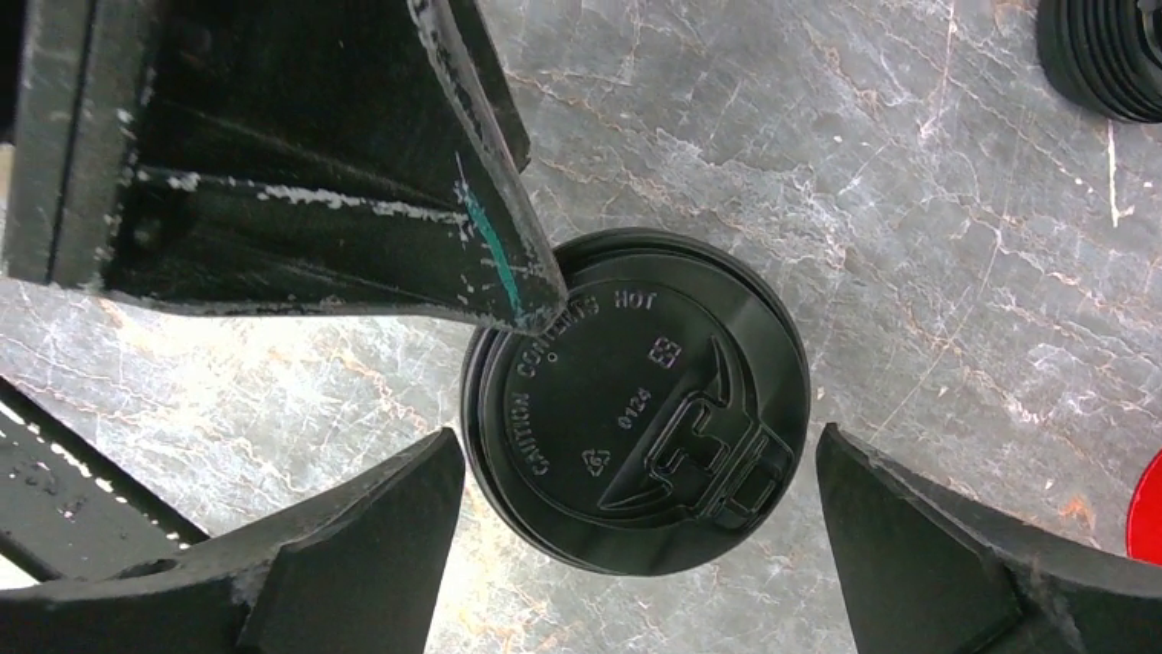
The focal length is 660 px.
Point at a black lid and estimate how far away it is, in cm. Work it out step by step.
Position in the image: (637, 412)
Endpoints: (516, 530), (761, 281)
Size in the image = sqrt((761 - 516)**2 + (530 - 281)**2) = 349 px
Actual size ~ 8.6 cm
Depth = focal length * actual size / size in the image = 660 * 8.6 / 349 = 16.3 cm
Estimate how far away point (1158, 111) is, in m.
0.260
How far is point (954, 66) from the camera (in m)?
0.283
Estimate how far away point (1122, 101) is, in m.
0.262
